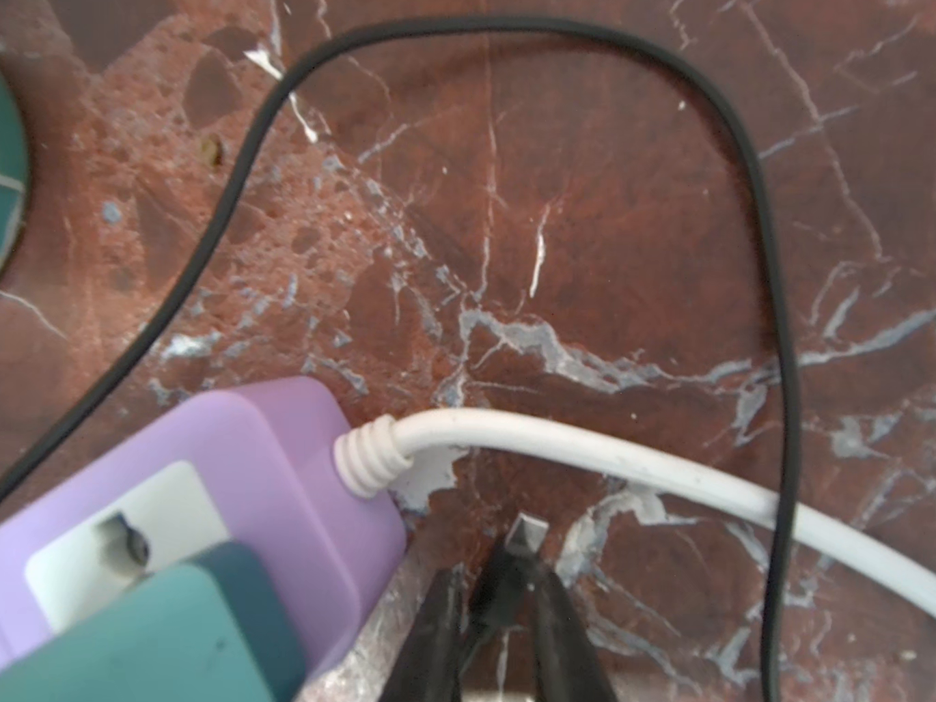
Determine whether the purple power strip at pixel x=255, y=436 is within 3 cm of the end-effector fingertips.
no
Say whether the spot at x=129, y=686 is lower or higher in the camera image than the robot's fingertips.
lower
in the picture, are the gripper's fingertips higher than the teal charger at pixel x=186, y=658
yes
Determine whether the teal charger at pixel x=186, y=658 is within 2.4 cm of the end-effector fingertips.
no
